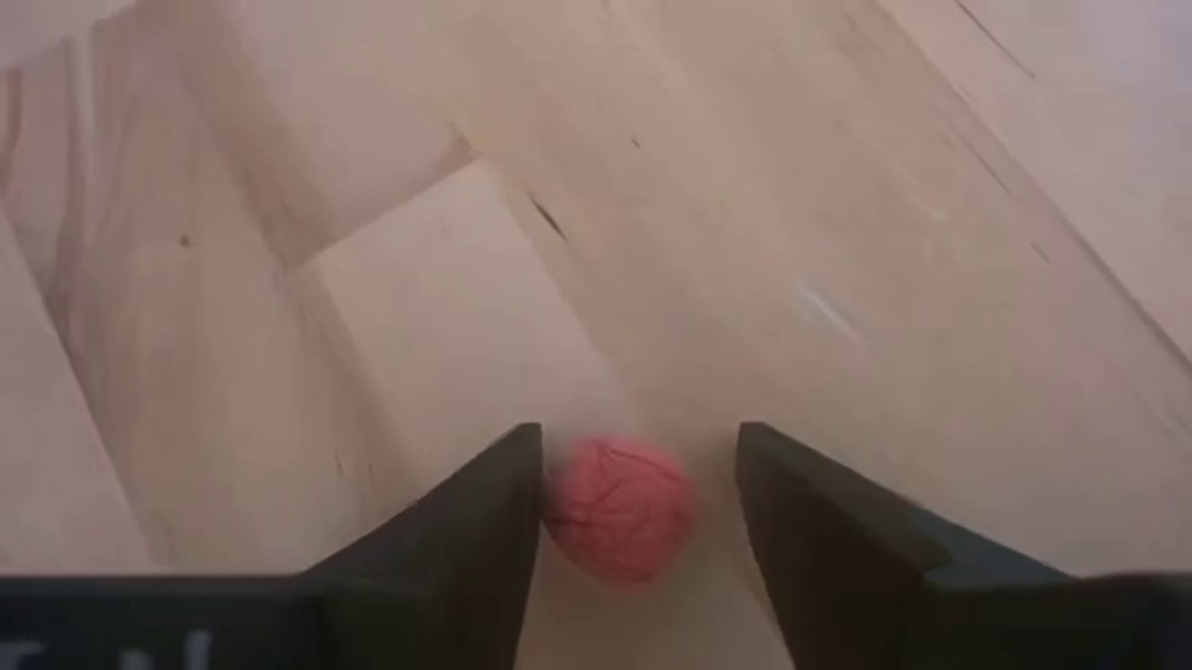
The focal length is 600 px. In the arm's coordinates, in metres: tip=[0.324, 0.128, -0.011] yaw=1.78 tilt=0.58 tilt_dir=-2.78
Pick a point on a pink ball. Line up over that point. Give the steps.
Pink ball: at (619, 492)
Where the gripper would land: (649, 439)
Error right in the image ≈ -0.005 m
Error up in the image ≈ -0.009 m
Image right, in the arm's axes = (cos(yaw), sin(yaw)) = (cos(1.78), sin(1.78)) = (-0.208, 0.978)
Image up, in the arm's axes = (-sin(yaw), cos(yaw)) = (-0.978, -0.208)
Move = error right · image right + error up · image up = -0.005 · (-0.208, 0.978) + (-0.009) · (-0.978, -0.208) = (0.010, -0.003) m
Goal = tip + move = (0.324, 0.128) + (0.010, -0.003) = (0.334, 0.125) m
Length of the move = √(0.010² + (-0.003)²) = 0.010 m
Already lined up (within 0.02 m)? 0.010 < 0.02, so yes
